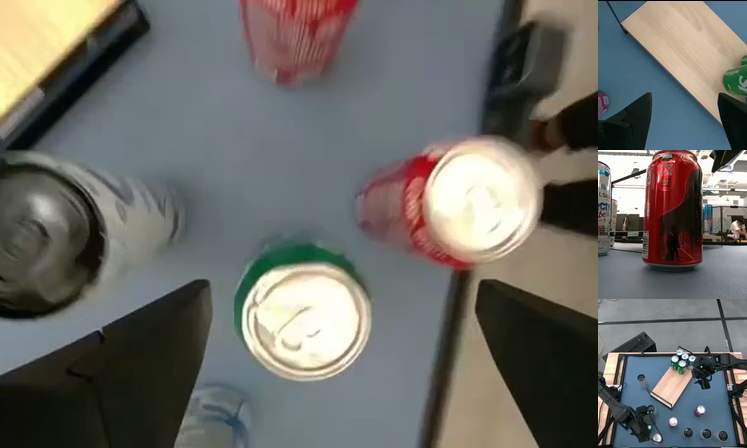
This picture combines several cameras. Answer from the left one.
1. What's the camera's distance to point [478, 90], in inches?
Roughly 12.1 inches.
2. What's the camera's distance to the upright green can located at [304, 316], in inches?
Roughly 6.7 inches.
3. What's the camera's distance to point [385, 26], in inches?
Roughly 11.9 inches.
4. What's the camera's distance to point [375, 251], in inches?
Roughly 12.0 inches.
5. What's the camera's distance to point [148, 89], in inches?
Roughly 11.2 inches.
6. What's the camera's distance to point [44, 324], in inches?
Roughly 10.9 inches.
